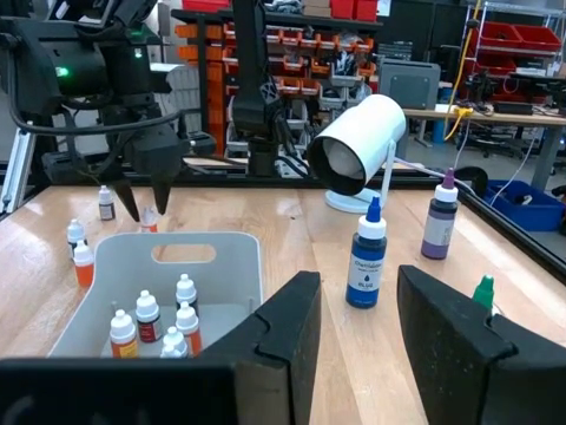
Is it the purple bottle at [442, 210] or the white cap at [123, 326] that is farther from the gripper's fingertips?

purple bottle

The blue bottle at [369, 240] is the target. Which way does the orange bottle at [83, 254] have to move in the image to reach it, right or left?

right

For the white cap at [123, 326] to reach the orange bottle at [83, 254], which vertical direction in the image does it need to move?

up

As seen in the frame, should the white cap at [123, 326] be carried up or down to reach the blue bottle at [369, 240]?

up

